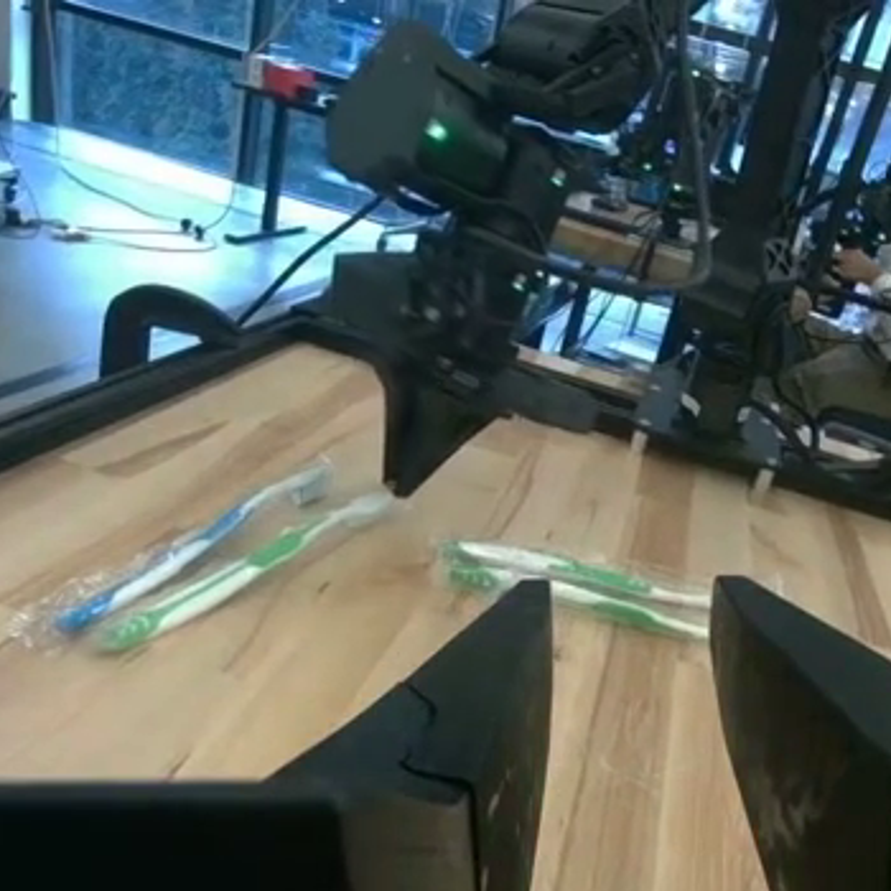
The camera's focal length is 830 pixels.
Q: If someone accidentally deleted half the image and the blue-and-white toothbrush at (301, 484) vanished, which half went, right or left?
A: left
Q: Rotate the picture 90 degrees clockwise: which edge, bottom or top, is the blue-and-white toothbrush at (301, 484) now closer to?
A: top
